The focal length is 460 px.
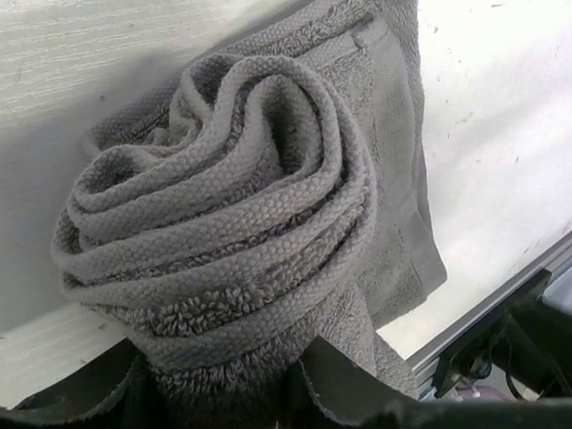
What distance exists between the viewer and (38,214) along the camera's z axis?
0.410 feet

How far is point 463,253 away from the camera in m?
0.36

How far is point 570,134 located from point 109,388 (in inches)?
16.59

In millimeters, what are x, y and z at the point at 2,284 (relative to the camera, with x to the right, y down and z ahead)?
(-82, 20, 127)

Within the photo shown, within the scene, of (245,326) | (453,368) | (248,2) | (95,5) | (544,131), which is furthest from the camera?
(453,368)

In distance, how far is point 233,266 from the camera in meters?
0.09

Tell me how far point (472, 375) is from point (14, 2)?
507 millimetres

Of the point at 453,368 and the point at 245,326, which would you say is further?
the point at 453,368

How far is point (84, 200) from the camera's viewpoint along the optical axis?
0.09 meters

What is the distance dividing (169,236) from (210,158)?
1.8 centimetres

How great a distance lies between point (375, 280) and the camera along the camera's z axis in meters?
0.23

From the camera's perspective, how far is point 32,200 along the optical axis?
4.80 inches

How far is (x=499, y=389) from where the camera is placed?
0.49m

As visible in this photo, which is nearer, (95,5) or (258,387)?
(258,387)

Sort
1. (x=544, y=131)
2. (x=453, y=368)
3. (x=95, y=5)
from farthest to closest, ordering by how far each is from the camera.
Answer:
(x=453, y=368)
(x=544, y=131)
(x=95, y=5)

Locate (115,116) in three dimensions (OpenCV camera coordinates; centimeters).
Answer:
(-4.8, -2.7, 12.6)

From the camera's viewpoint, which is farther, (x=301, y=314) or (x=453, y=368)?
(x=453, y=368)

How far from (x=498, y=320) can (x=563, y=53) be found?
10.54 inches

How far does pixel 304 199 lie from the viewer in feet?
0.30

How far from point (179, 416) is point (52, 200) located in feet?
0.23

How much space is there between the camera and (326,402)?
2.66 inches

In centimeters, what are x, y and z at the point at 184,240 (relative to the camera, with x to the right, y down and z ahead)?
(-1.9, 0.5, 8.6)
